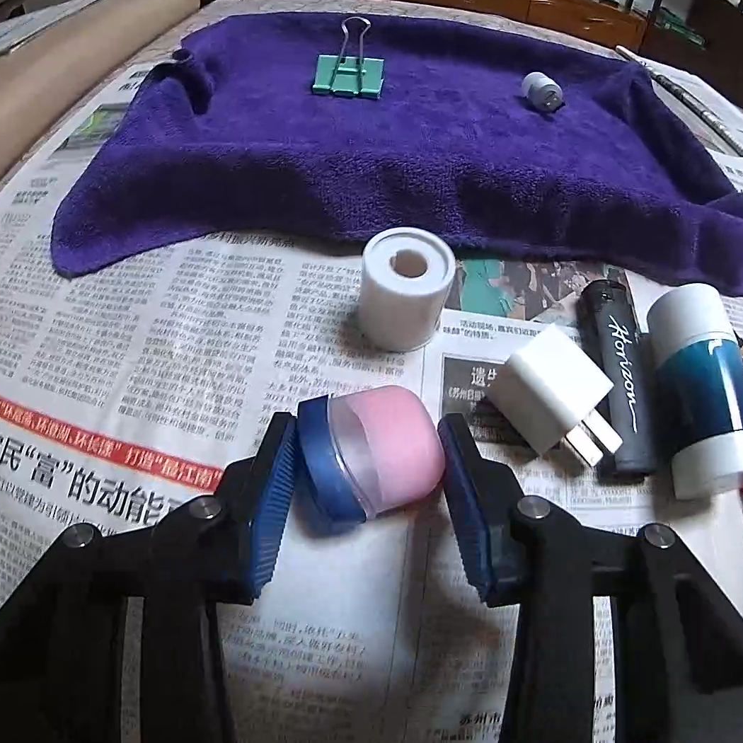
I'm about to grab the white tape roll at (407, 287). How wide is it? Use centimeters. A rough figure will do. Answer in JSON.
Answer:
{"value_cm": 3}
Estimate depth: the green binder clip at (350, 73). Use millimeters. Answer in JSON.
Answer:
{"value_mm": 239}
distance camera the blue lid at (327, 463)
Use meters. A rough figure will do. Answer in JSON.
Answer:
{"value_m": 0.10}
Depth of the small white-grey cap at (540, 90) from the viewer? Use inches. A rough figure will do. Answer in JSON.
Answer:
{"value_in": 10}
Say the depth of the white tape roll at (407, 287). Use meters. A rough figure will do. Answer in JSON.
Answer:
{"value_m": 0.13}
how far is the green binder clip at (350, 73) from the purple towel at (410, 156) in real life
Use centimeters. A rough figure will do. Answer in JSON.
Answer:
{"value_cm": 13}
